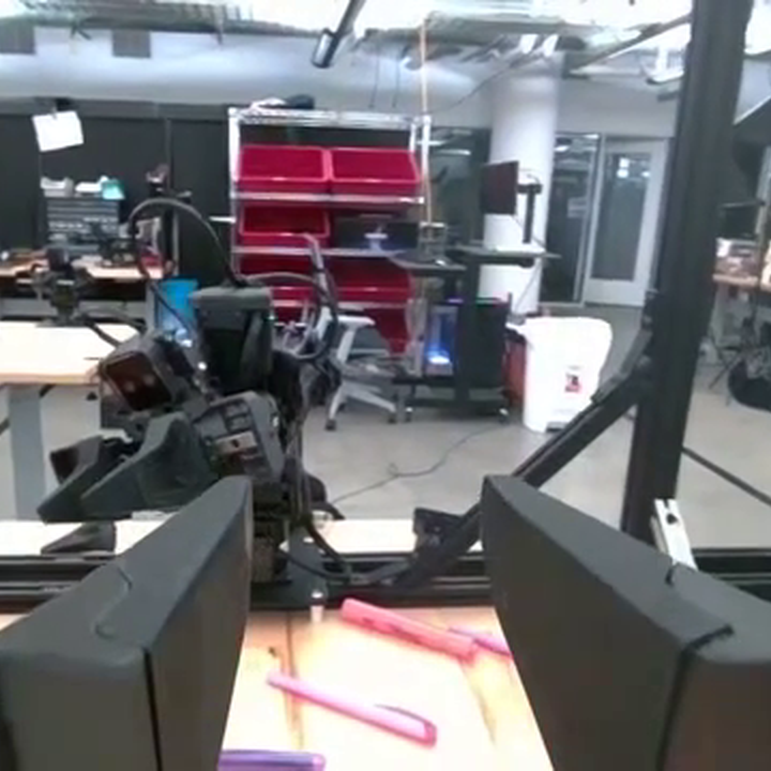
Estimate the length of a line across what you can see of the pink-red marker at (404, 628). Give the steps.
Actual span ~ 12.0 cm
Endpoints: (341, 608), (475, 652)
Span in the image = sqrt((475 - 341)**2 + (652 - 608)**2) = 141 px
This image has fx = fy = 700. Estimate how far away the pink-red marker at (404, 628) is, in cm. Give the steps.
Distance from the camera = focal length * actual span / span in the image = 700 * 12.0 / 141 = 59.6 cm
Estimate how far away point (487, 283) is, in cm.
404.4
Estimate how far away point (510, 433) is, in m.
3.85
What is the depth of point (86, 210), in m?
4.10
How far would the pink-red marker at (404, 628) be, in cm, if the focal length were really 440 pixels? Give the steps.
Distance from the camera = focal length * actual span / span in the image = 440 * 12.0 / 141 = 37.4 cm
